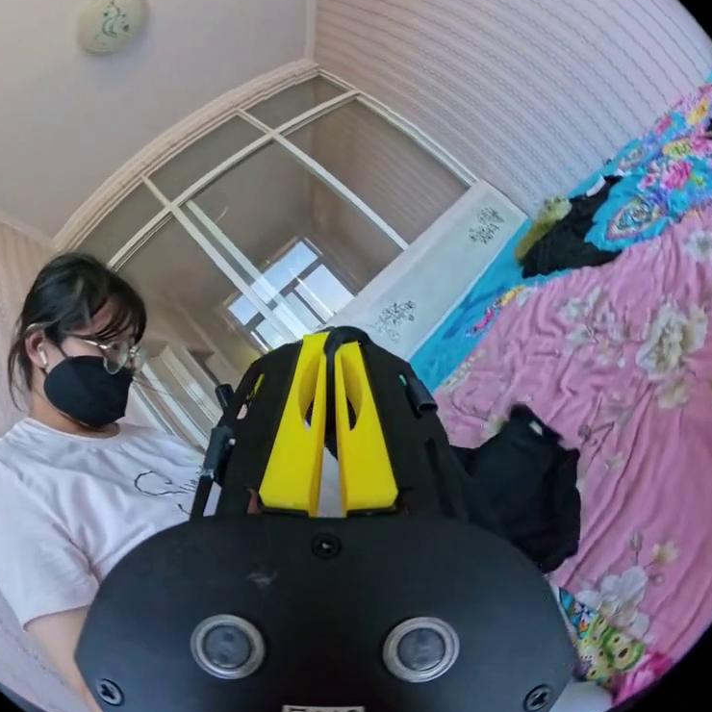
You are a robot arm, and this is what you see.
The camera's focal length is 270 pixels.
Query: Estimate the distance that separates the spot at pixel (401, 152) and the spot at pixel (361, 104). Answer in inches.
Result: about 24.6 inches
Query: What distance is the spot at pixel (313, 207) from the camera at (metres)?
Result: about 1.807 metres
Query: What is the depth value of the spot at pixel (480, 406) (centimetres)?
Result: about 65.7 centimetres
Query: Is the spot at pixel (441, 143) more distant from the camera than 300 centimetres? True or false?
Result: false
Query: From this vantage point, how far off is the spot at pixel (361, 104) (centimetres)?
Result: about 174.5 centimetres
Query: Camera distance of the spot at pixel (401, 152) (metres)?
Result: about 1.832 metres
